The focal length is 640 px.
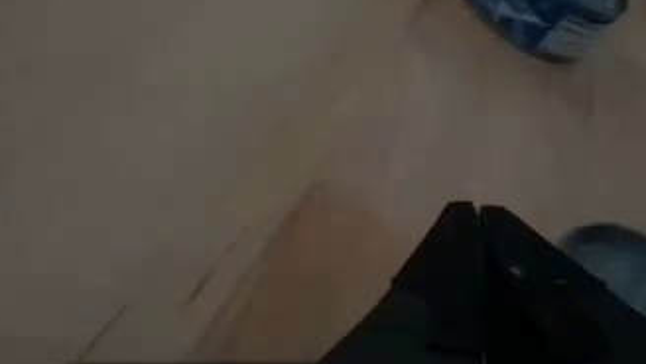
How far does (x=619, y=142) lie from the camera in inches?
10.50

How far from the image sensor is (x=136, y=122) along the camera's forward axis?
0.163 meters

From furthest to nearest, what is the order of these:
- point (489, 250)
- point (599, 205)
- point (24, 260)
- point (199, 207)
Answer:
point (599, 205) → point (199, 207) → point (24, 260) → point (489, 250)

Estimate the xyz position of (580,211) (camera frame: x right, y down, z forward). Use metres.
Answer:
(0.093, 0.011, 0.222)

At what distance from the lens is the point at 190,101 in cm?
17.4

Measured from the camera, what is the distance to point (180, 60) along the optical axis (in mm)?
182

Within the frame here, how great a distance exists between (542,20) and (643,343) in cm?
22.9

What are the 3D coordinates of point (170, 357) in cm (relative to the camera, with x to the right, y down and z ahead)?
(-2.9, 3.3, 13.2)

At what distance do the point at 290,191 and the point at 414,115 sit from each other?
0.063m

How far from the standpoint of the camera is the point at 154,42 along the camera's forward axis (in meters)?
0.182

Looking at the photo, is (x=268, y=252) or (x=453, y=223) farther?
(x=268, y=252)

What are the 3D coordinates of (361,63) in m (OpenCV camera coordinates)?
(0.013, -0.041, 0.217)

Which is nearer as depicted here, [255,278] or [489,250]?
[489,250]

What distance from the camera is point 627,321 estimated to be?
6.4 cm

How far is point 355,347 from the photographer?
0.062 metres

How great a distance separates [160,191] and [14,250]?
0.104 feet

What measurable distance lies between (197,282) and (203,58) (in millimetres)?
71

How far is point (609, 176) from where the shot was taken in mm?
246

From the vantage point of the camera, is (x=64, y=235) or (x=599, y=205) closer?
(x=64, y=235)

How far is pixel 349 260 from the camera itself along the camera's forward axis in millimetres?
165

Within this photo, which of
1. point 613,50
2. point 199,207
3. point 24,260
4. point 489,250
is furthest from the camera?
point 613,50

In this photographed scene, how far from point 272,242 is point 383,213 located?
36 millimetres

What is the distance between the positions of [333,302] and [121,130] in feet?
0.212
